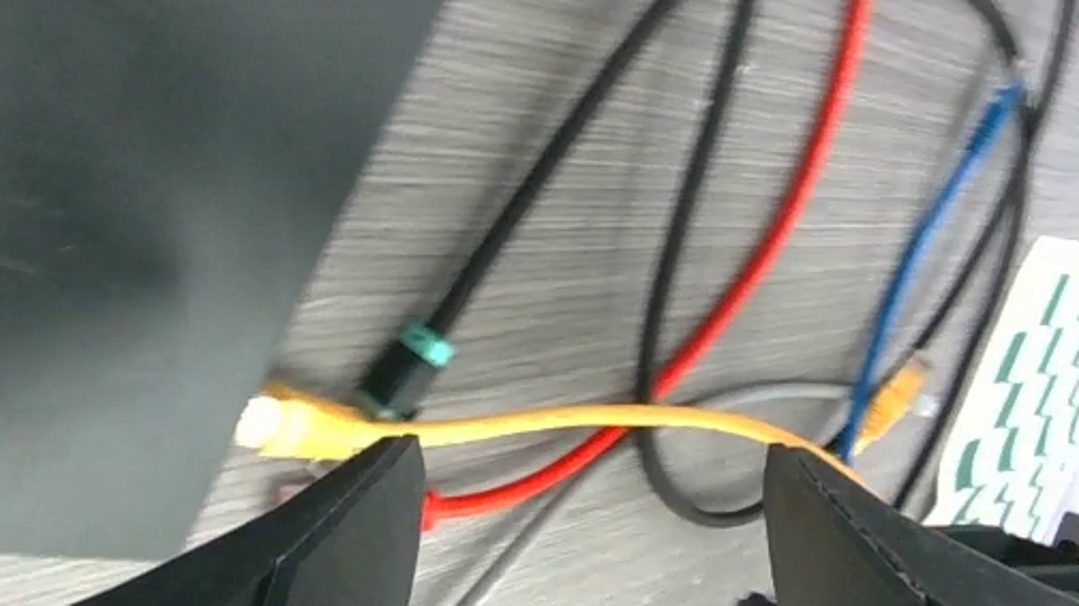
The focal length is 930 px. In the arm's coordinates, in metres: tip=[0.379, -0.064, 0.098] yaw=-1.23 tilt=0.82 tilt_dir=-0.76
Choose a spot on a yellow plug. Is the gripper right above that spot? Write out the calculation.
Yellow plug: at (891, 399)
Spot straight below the gripper: (317, 273)
Error right in the picture ≈ 0.272 m
Error up in the picture ≈ -0.160 m
Picture right, in the arm's axes = (cos(yaw), sin(yaw)) = (cos(-1.23), sin(-1.23)) = (0.334, -0.942)
Picture up, in the arm's axes = (-sin(yaw), cos(yaw)) = (0.942, 0.334)
Move = error right × picture right + error up × picture up = 0.272 × (0.334, -0.942) + (-0.160) × (0.942, 0.334) = (-0.060, -0.310) m
New position = tip + move = (0.379, -0.064) + (-0.060, -0.310) = (0.319, -0.374) m
Length of the move = √((-0.060)² + (-0.310)²) = 0.316 m
Lined up (within 0.02 m)? 0.316 ≥ 0.02, so no
